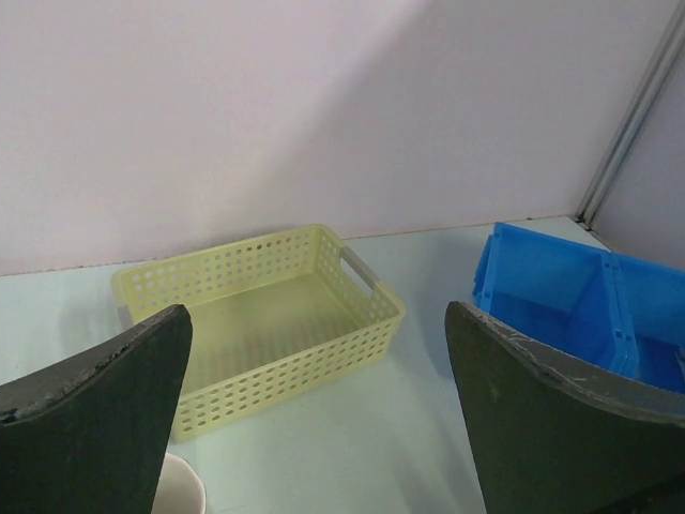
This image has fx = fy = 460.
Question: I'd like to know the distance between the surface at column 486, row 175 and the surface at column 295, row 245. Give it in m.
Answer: 0.385

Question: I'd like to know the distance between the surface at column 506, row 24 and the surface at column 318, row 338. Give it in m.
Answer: 0.525

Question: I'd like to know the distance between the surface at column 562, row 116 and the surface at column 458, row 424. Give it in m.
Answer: 0.574

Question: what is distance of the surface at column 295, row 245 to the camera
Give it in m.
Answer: 0.668

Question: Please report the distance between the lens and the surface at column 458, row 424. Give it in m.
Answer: 0.527

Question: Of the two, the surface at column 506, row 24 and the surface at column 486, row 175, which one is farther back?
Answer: surface at column 486, row 175

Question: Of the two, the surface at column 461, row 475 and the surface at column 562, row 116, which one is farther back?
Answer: surface at column 562, row 116

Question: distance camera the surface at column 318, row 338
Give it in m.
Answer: 0.600

